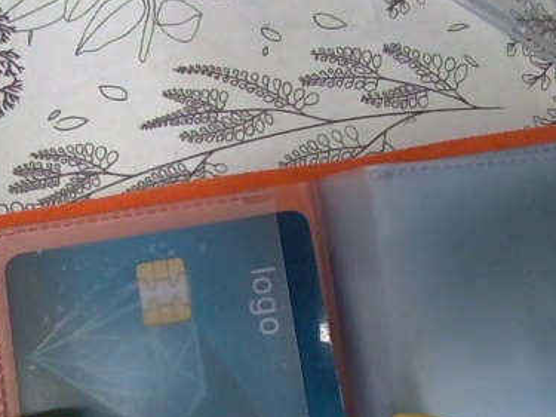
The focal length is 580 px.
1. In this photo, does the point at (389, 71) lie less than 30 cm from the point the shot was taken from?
yes
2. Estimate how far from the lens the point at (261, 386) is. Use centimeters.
9.5 cm
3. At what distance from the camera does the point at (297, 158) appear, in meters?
0.117 m
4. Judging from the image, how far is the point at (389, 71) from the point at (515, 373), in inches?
2.5 in
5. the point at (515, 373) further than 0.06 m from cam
yes
